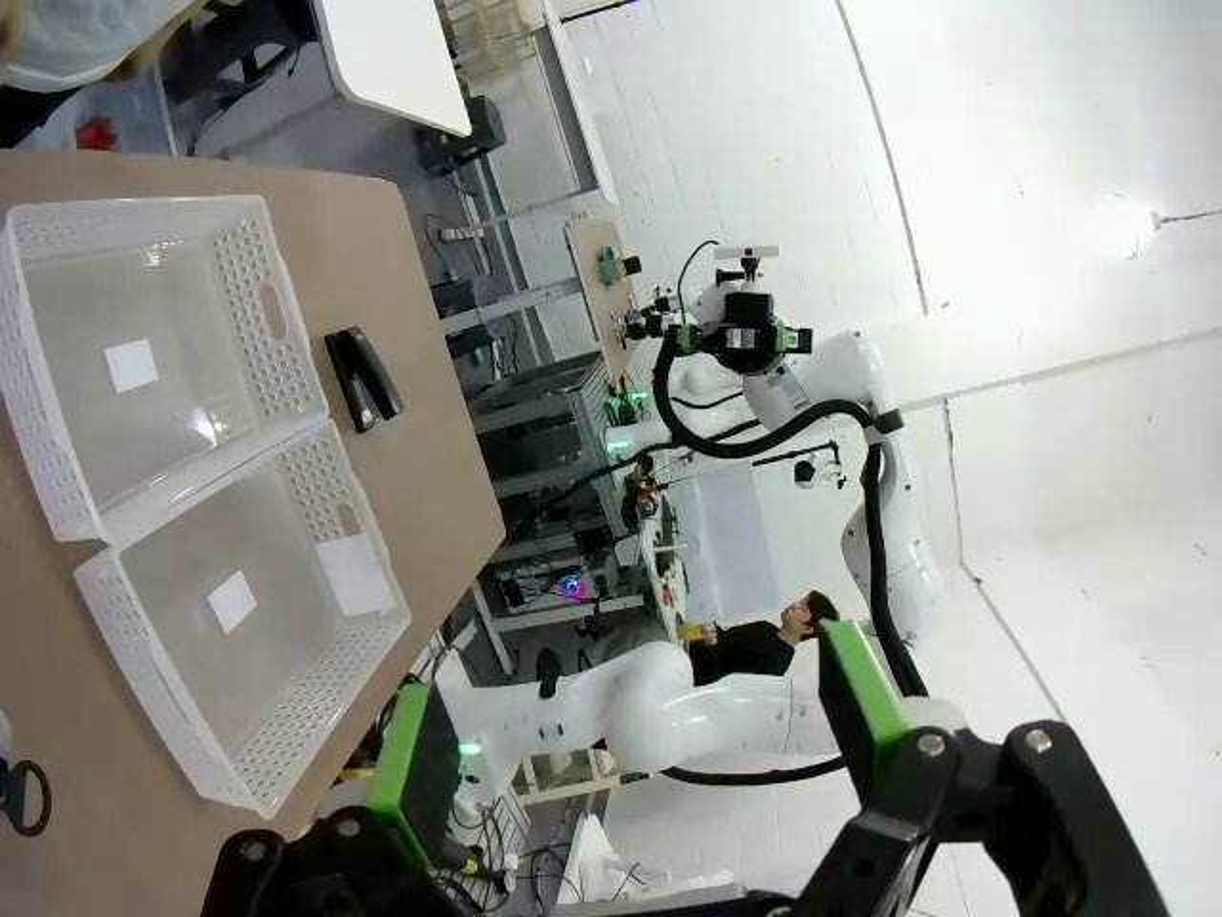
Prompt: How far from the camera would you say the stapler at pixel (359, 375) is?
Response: 73.6cm.

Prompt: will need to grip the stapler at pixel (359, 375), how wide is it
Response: 5.6cm.

